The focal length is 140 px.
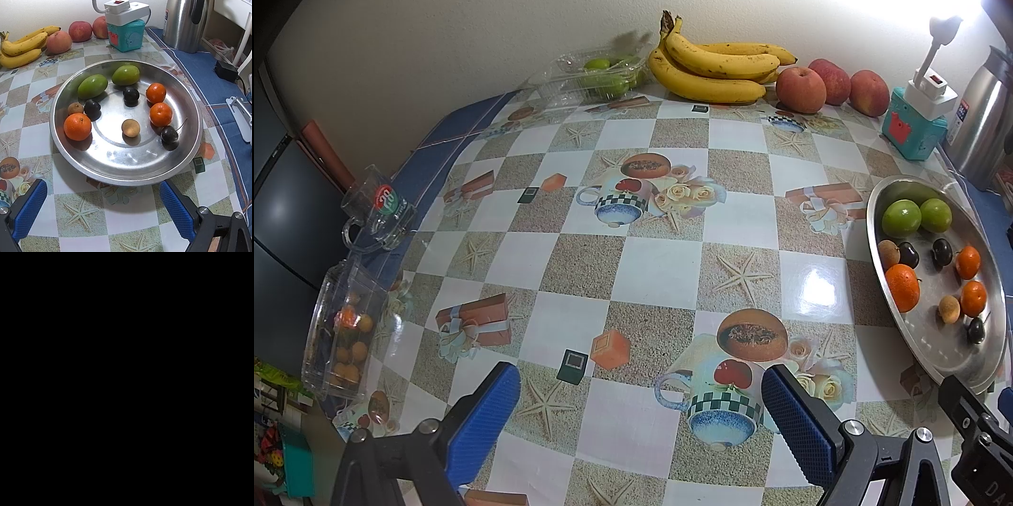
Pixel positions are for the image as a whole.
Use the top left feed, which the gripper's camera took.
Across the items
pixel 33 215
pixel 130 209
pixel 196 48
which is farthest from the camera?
pixel 196 48

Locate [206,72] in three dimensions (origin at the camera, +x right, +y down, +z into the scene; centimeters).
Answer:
(22.4, -14.8, 32.9)

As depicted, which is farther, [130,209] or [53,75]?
[53,75]

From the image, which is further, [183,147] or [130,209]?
[183,147]

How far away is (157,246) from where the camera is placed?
132 mm

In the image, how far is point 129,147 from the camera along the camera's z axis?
0.203m

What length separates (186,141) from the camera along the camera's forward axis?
199mm

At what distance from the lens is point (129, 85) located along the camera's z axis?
268 millimetres

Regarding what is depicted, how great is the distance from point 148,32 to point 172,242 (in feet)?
1.851

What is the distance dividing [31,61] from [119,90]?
28.3cm

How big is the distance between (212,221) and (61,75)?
0.335 metres

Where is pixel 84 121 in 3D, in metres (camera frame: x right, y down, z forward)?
(-0.055, -0.007, 0.186)

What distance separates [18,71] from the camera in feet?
0.976

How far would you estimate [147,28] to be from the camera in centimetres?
45.0

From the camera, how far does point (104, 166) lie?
0.599 feet

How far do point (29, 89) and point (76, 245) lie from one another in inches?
12.13

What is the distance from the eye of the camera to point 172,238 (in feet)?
0.454
